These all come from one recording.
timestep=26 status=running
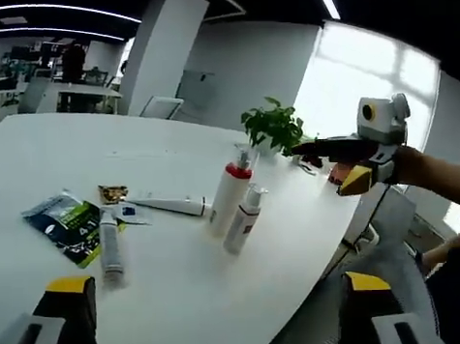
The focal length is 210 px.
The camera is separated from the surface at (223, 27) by 125in.
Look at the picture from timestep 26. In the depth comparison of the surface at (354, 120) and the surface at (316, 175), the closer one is the surface at (316, 175).
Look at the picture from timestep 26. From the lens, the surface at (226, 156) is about 35in away.
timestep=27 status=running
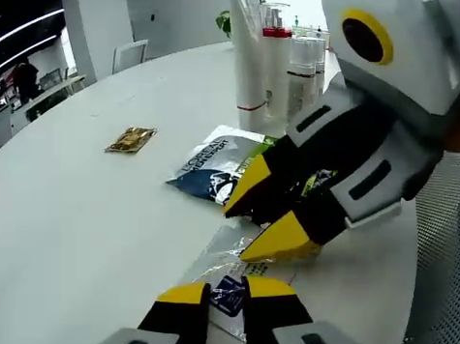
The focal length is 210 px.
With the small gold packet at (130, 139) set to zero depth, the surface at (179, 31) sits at 88in.
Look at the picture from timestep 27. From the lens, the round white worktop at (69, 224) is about 6in away.
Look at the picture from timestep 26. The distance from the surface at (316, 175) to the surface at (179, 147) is 34in.
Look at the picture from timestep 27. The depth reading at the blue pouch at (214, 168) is 8in.
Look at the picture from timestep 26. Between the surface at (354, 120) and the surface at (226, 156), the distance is 82in.
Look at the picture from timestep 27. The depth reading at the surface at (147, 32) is 106in.
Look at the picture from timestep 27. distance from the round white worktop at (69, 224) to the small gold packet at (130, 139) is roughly 6in
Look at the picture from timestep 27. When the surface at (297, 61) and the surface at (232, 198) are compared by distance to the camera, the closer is the surface at (232, 198).
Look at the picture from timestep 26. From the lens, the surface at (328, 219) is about 25in away.
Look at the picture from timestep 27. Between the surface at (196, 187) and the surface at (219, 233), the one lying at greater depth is the surface at (196, 187).
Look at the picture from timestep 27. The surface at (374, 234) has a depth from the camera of 5in.
